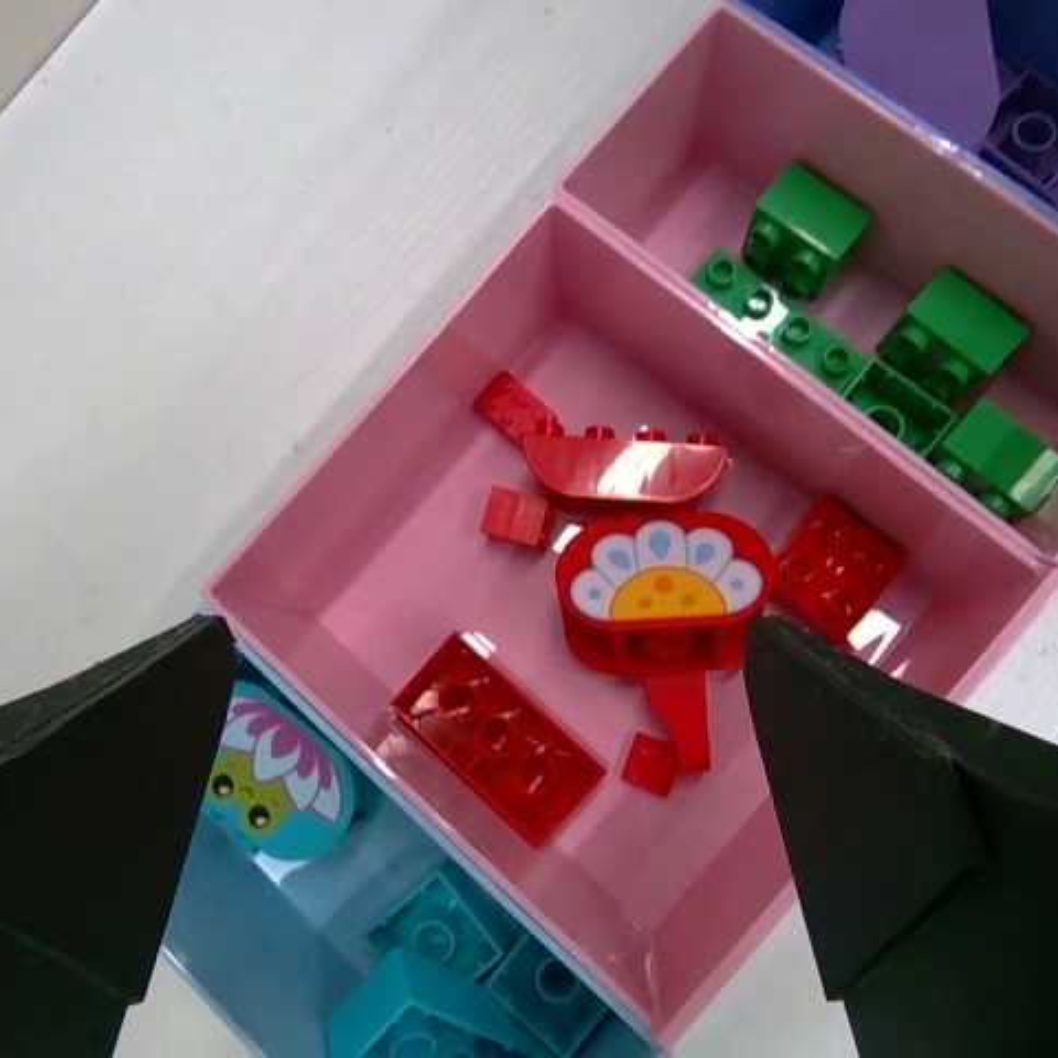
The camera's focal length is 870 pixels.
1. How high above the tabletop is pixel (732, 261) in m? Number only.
0.019
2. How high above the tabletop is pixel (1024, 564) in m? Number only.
0.072
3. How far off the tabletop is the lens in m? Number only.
0.296
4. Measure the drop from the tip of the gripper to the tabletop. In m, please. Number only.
0.147
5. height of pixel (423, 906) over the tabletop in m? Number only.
0.026
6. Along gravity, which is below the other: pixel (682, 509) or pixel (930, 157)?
pixel (682, 509)
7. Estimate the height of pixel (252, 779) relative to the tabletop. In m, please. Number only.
0.037
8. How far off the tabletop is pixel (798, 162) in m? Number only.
0.037
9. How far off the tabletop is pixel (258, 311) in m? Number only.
0.000
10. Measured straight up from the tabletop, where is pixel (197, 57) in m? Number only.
0.000
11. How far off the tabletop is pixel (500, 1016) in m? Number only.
0.033
